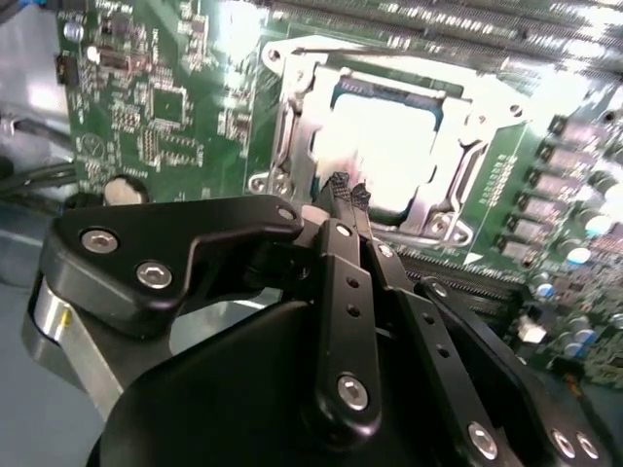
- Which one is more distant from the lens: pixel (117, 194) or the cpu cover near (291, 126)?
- Pixel (117, 194).
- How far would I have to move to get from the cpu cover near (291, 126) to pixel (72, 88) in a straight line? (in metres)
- 0.105 m.
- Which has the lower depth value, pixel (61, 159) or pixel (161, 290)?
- Pixel (161, 290).
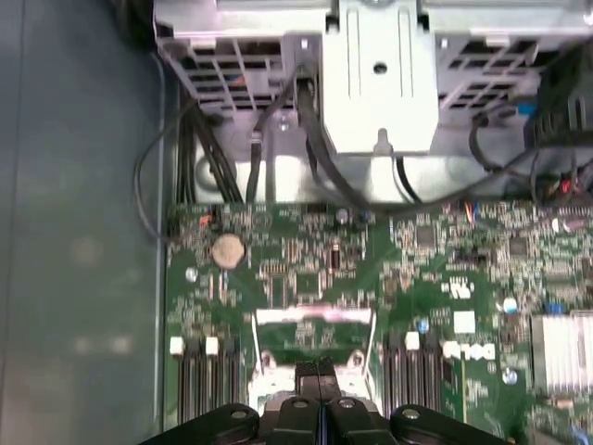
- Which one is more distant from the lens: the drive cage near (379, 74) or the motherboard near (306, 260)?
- The motherboard.
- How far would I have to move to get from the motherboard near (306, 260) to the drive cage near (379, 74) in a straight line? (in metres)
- 0.117 m.
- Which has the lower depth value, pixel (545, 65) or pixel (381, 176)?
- Pixel (545, 65).
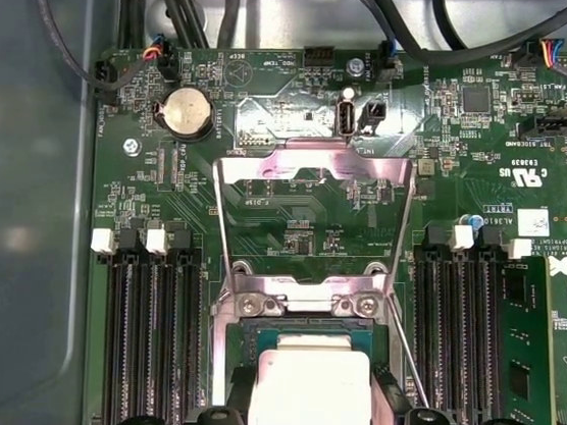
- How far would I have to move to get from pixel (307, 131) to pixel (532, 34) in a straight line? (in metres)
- 0.101 m.
